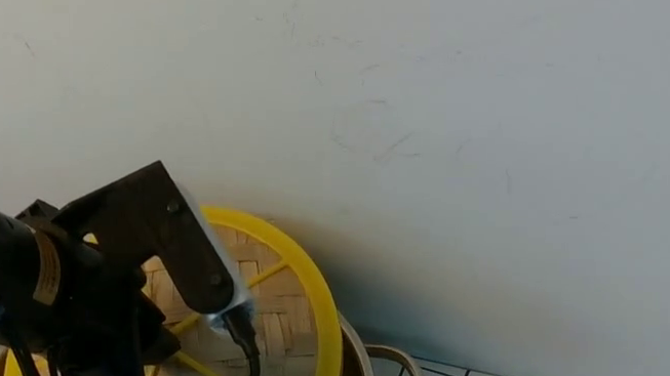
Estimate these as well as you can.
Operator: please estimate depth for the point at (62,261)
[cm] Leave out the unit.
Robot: 43.3
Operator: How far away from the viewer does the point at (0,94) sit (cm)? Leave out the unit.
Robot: 68.5
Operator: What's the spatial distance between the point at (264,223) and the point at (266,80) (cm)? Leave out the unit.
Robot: 10.6
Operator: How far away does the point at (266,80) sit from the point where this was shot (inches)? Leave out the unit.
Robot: 23.9
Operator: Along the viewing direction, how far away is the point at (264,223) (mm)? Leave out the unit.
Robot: 654
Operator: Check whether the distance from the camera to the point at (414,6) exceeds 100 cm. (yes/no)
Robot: No.
